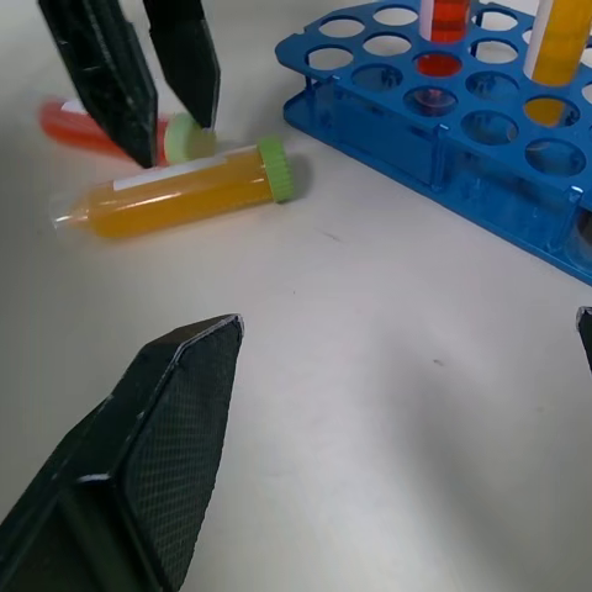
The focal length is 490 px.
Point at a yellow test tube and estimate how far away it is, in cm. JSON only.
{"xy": [173, 196], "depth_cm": 24.3}
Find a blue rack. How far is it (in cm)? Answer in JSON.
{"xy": [455, 136], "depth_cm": 23.6}
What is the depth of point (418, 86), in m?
0.260
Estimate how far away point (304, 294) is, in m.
0.233
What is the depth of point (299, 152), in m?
0.293
